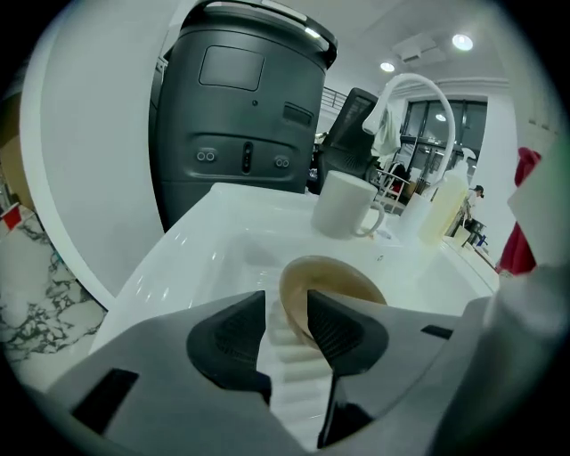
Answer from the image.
What distance separates pixel (253, 243) from the camera in centimetres? Use a full sentence.
Answer: The camera is separated from pixel (253, 243) by 18.0 centimeters.
dist pixel (258, 208) to pixel (247, 272) in centimetres? Use a full sentence.
Answer: The real-world distance between pixel (258, 208) and pixel (247, 272) is approximately 11.3 centimeters.
Quick one: depth of pixel (250, 160) in centimetres? Use a full sentence.
Answer: Pixel (250, 160) is at a depth of 38.2 centimeters.
How far into the scene is pixel (327, 171), counting from the camera in centimetres? Use a full sentence.
Answer: Pixel (327, 171) is at a depth of 74.3 centimeters.
Of pixel (258, 208) and pixel (232, 147), is the latter farther from the camera? True or false?
Answer: True.
Looking at this photo, would you say pixel (247, 272) is nearer to the camera than pixel (362, 182)? True or false?
Answer: True.
